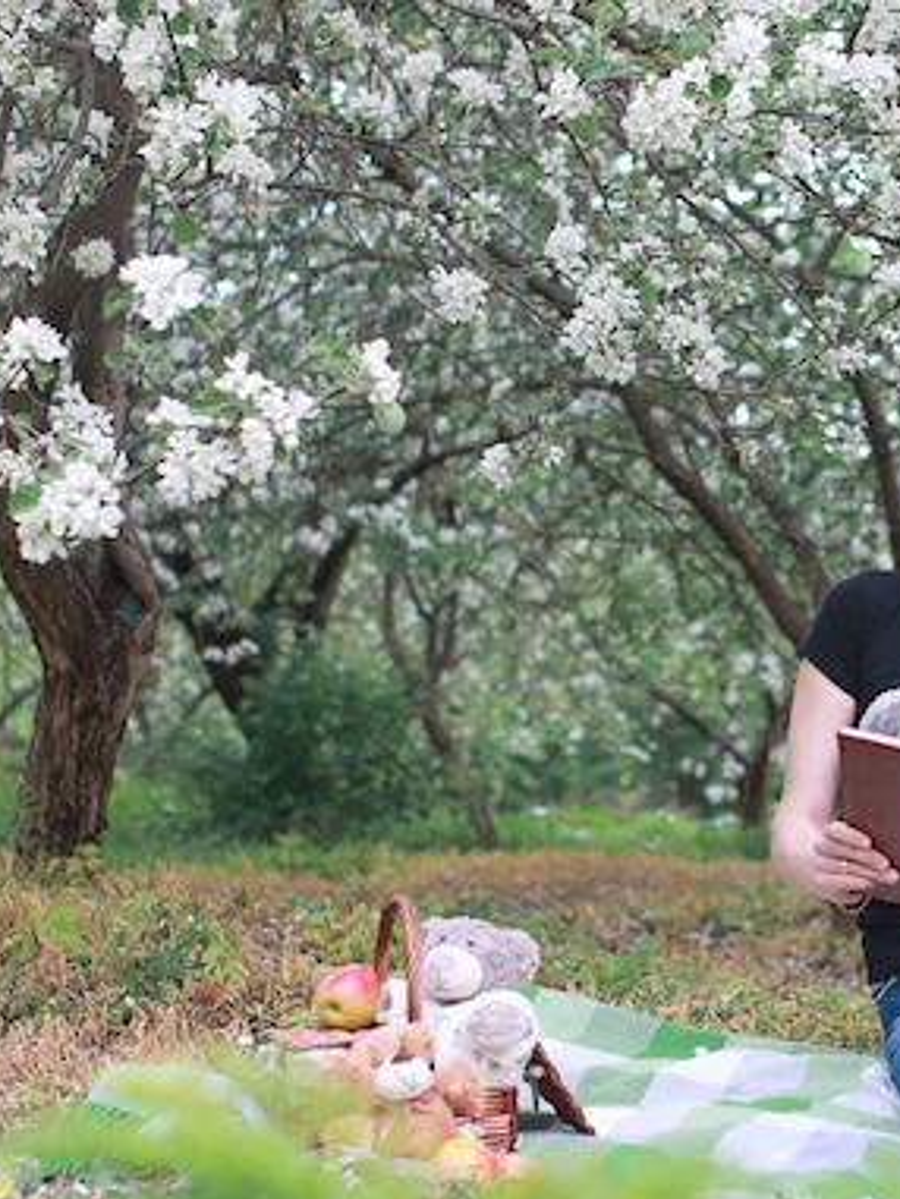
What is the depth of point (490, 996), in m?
3.092
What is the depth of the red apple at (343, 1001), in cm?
303.1
